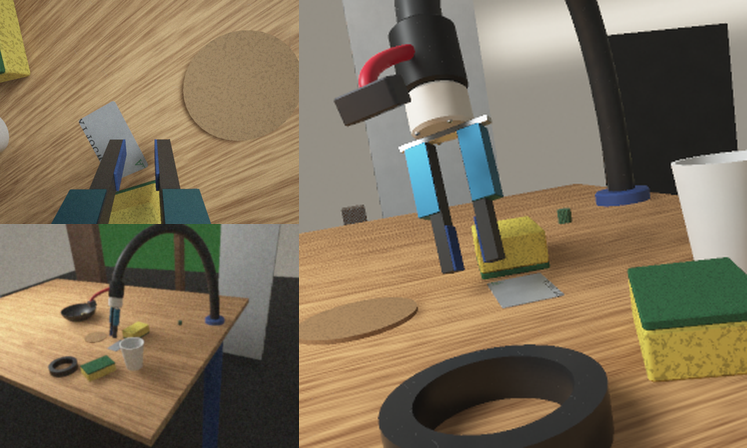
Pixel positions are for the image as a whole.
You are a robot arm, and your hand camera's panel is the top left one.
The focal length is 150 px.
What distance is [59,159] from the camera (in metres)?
0.201

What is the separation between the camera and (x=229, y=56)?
0.475 feet

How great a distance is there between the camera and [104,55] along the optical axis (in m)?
0.172

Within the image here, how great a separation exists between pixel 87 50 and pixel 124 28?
4.9 cm

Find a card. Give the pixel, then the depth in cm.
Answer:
[112, 128], 18.0 cm

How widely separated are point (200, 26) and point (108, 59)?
0.329 ft

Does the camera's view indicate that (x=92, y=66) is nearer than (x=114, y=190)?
No

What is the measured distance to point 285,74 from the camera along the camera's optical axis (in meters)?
0.138

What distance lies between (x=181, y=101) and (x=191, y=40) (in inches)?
2.39

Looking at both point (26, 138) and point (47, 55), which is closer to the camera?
point (47, 55)

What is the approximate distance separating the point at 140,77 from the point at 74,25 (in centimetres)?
9.7

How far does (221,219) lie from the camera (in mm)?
170

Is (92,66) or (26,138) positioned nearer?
(92,66)

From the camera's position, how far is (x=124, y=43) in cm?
16.6

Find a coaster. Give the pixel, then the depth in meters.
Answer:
(242,85), 0.146 meters

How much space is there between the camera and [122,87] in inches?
6.80

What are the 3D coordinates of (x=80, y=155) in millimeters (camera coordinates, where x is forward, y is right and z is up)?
(194, -86, -55)

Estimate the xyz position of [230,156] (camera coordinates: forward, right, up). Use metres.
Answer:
(0.160, 0.084, -0.046)

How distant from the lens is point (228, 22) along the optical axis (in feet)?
0.476
